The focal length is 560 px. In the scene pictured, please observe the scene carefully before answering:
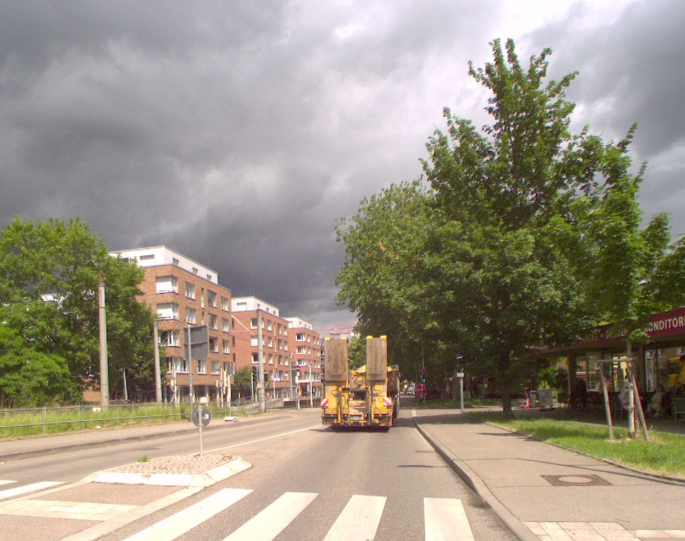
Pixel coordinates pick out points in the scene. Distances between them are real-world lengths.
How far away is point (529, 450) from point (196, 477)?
736 cm

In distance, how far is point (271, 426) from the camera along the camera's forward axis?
24.2 meters

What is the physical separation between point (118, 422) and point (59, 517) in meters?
16.6

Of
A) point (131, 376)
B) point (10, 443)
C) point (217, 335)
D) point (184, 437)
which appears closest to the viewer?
point (10, 443)

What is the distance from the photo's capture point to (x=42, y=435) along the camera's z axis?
16.6 metres

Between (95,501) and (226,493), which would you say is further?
(226,493)

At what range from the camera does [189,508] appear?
6817mm

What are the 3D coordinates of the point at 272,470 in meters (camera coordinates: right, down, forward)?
(-1.35, 3.76, 10.31)

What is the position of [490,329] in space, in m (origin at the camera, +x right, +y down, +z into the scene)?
(6.78, 2.91, 28.24)

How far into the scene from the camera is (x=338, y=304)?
171 feet

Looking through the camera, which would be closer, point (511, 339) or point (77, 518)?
point (77, 518)

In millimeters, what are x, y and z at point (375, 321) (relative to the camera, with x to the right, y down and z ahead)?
(2541, 4406, 49869)

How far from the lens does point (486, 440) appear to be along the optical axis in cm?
1498

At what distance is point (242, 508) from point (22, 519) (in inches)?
108

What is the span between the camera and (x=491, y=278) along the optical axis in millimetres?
20977

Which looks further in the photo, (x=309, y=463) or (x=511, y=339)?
(x=511, y=339)

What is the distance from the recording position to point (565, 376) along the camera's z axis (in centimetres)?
3712

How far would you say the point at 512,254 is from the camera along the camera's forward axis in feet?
69.1

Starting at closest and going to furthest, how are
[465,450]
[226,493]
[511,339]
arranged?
1. [226,493]
2. [465,450]
3. [511,339]

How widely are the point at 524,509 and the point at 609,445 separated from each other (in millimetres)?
6334

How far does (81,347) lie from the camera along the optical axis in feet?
113

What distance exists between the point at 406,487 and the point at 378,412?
11.5 m

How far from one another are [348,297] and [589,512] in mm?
49704
